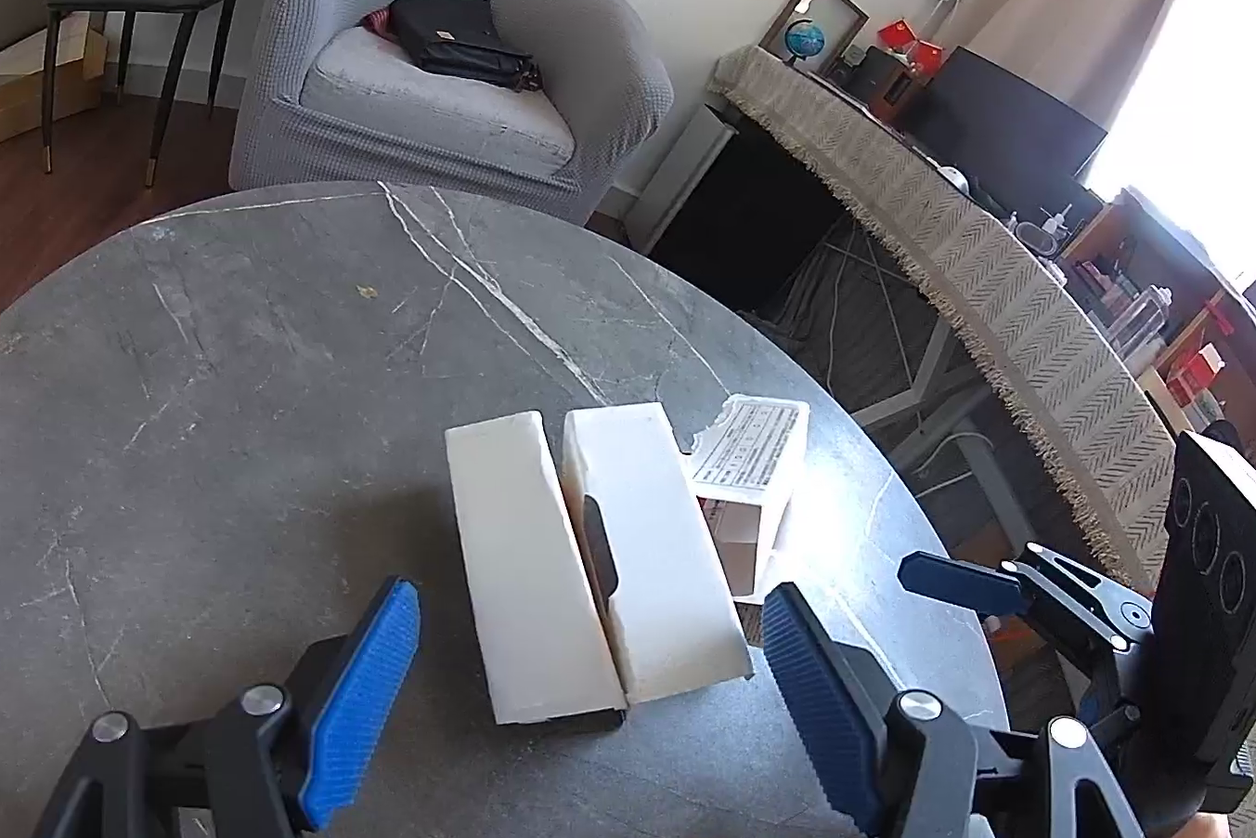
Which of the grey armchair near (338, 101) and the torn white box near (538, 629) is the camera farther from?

the grey armchair

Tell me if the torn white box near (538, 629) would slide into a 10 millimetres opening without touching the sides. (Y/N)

N

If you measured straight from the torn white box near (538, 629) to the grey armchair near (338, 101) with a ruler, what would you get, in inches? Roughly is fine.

36 inches

